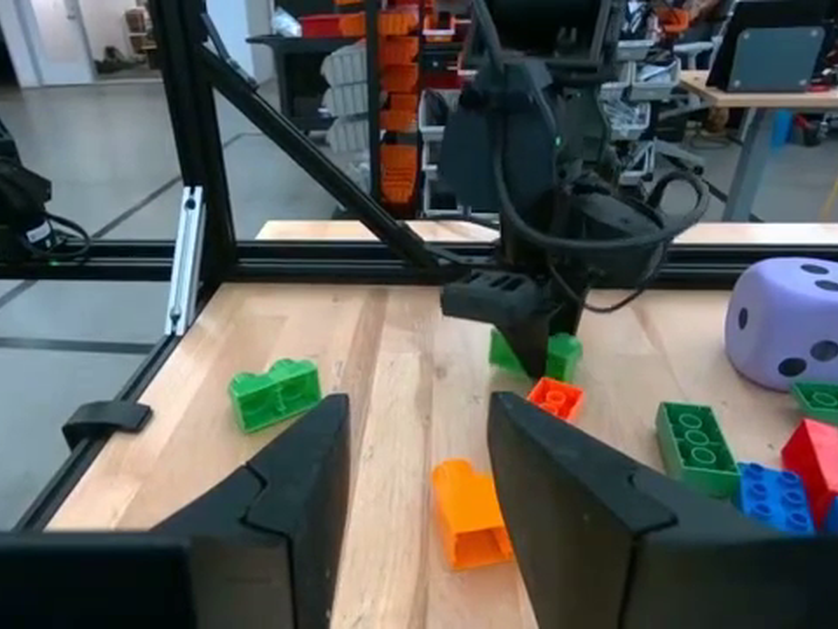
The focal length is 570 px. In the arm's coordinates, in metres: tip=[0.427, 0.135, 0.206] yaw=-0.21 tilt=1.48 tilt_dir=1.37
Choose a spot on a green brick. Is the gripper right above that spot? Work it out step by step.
Green brick: pixel (699, 460)
Where the gripper would land: below the image
Gap right in the image ~ 0.181 m
Gap up in the image ~ 0.178 m
Image right, in the arm's axes = (cos(yaw), sin(yaw)) = (cos(-0.21), sin(-0.21)) = (0.978, -0.208)
Image up, in the arm's axes = (-sin(yaw), cos(yaw)) = (0.208, 0.978)
Move = gap right * image right + gap up * image up = 0.181 * (0.978, -0.208) + 0.178 * (0.208, 0.978) = (0.214, 0.136) m
New position = tip + move = (0.427, 0.135) + (0.214, 0.136) = (0.641, 0.271) m
Length of the move = sqrt(0.214**2 + 0.136**2) = 0.254 m
Lined up (within 0.02 m)? 0.254 >= 0.02, so no
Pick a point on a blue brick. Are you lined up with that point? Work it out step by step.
Blue brick: pixel (772, 500)
Where the gripper would land: below the image
Gap right in the image ~ 0.203 m
Gap up in the image ~ 0.145 m
Image right, in the arm's axes = (cos(yaw), sin(yaw)) = (cos(-0.21), sin(-0.21)) = (0.978, -0.208)
Image up, in the arm's axes = (-sin(yaw), cos(yaw)) = (0.208, 0.978)
Move = gap right * image right + gap up * image up = 0.203 * (0.978, -0.208) + 0.145 * (0.208, 0.978) = (0.229, 0.100) m
New position = tip + move = (0.427, 0.135) + (0.229, 0.100) = (0.656, 0.235) m
Length of the move = sqrt(0.229**2 + 0.100**2) = 0.250 m
Lined up (within 0.02 m)? 0.250 >= 0.02, so no
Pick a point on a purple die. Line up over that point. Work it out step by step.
Purple die: pixel (810, 320)
Where the gripper would land: below the image
Gap right in the image ~ 0.292 m
Gap up in the image ~ 0.260 m
Image right, in the arm's axes = (cos(yaw), sin(yaw)) = (cos(-0.21), sin(-0.21)) = (0.978, -0.208)
Image up, in the arm's axes = (-sin(yaw), cos(yaw)) = (0.208, 0.978)
Move = gap right * image right + gap up * image up = 0.292 * (0.978, -0.208) + 0.260 * (0.208, 0.978) = (0.340, 0.194) m
New position = tip + move = (0.427, 0.135) + (0.340, 0.194) = (0.767, 0.329) m
Length of the move = sqrt(0.340**2 + 0.194**2) = 0.391 m
Already lined up (within 0.02 m)? 0.391 >= 0.02, so no
